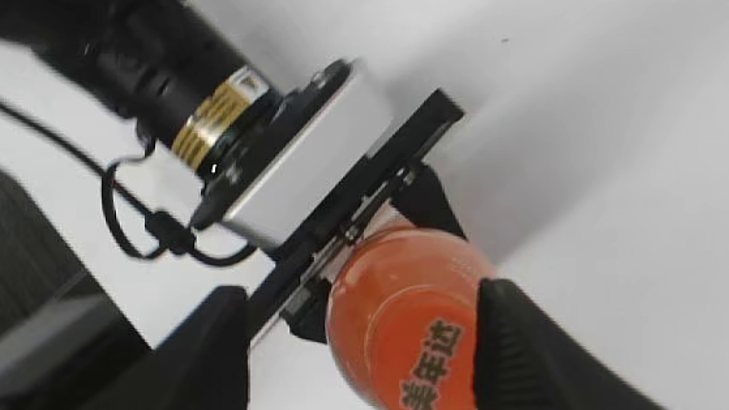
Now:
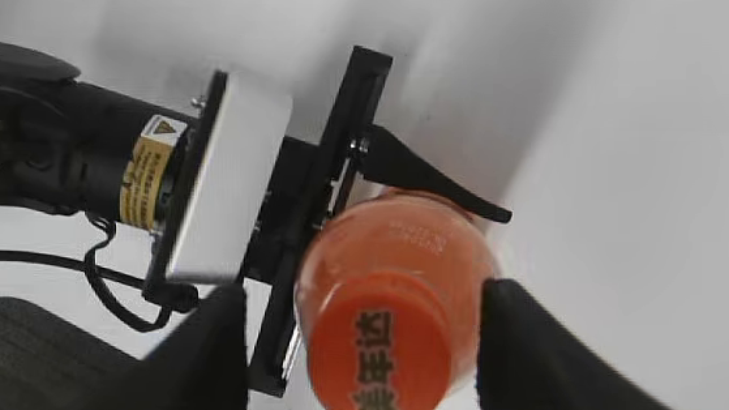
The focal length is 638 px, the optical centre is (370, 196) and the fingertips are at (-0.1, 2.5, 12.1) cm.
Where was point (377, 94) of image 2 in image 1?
[436, 138]
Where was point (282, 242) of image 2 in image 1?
[310, 233]
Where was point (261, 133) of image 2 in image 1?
[356, 134]
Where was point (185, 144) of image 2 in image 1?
[273, 109]
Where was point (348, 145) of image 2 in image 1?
[395, 172]
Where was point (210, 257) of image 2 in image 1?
[266, 220]
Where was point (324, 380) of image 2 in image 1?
[380, 363]
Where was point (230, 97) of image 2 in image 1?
[348, 90]
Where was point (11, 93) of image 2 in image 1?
out of view
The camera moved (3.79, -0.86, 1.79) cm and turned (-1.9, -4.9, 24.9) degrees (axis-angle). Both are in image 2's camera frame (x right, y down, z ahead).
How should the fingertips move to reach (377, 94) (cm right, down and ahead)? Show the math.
In image 1: (436, 138)
Lens distortion: small
Without the rotation = (436, 138) rotated by (1.9, 4.9, -24.9) degrees = (455, 82)
Parallax in x = 455 - 377 = 78 px
Pixels from centre = 455 - 370 = 85 px
Depth = (focal length × move right - pixels from centre × move ahead) / parallax = (638 × 3.79 - 85 × 1.79) / 78 = (2418.02 - 152.15) / 78 = 2265.87 / 78 = 29.0 cm
Right of the camera = (x - centre x) × depth / focal length = (377 - 370) × 29.0 / 638 = 0.3 cm
Down from the camera = (y - centre y) × depth / focal length = (94 - 196) × 29.0 / 638 = -4.6 cm
Offset = (right, down, depth) - fingertips = (0.3, -4.6, 29.0) - (-0.1, 2.5, 12.1) = (0.4, -7.1, 16.9) cm
Between the fingers? no
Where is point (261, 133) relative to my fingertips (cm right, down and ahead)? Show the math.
In image 1: (356, 134)
Lens distortion: small
Without the rotation = (356, 134) rotated by (1.9, 4.9, -24.9) degrees = (379, 113)
Parallax in x = 379 - 261 = 118 px
Pixels from centre = 379 - 370 = 9 px
Depth = (focal length × move right - pixels from centre × move ahead) / parallax = (638 × 3.79 - 9 × 1.79) / 118 = (2418.02 - 16.11) / 118 = 2401.91 / 118 = 20.4 cm
Right of the camera = (x - centre x) × depth / focal length = (261 - 370) × 20.4 / 638 = -3.5 cm
Down from the camera = (y - centre y) × depth / focal length = (133 - 196) × 20.4 / 638 = -2.0 cm
Offset = (right, down, depth) - fingertips = (-3.5, -2.0, 20.4) - (-0.1, 2.5, 12.1) = (-3.4, -4.5, 8.3) cm
Between the fingers? no
